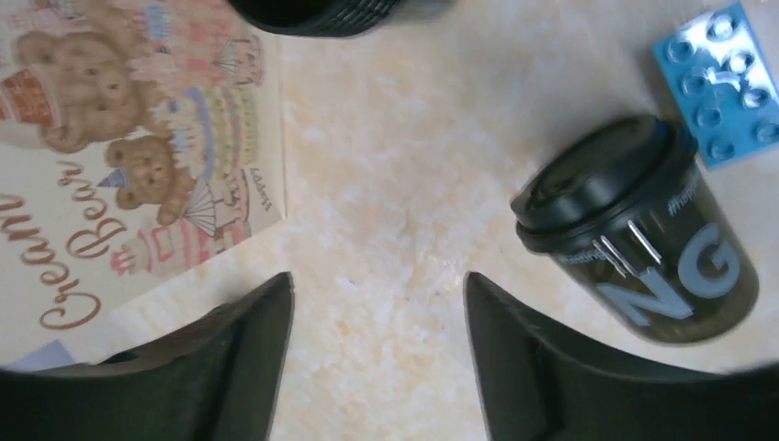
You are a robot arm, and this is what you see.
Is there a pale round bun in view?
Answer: no
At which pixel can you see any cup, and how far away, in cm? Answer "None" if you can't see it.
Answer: (642,240), 16.7cm
